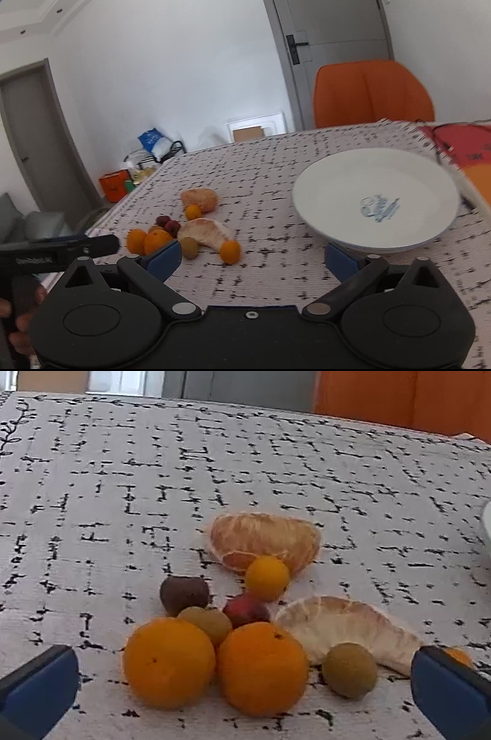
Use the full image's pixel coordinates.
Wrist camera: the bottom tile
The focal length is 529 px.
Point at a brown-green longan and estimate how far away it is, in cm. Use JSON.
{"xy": [349, 670], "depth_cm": 23.6}
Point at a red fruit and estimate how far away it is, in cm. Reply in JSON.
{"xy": [246, 609], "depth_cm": 25.7}
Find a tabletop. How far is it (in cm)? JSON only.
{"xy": [82, 492], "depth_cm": 36.0}
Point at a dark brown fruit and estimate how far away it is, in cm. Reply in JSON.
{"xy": [185, 593], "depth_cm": 26.5}
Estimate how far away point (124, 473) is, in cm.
39.5
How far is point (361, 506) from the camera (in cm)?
41.2
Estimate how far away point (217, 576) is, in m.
0.309
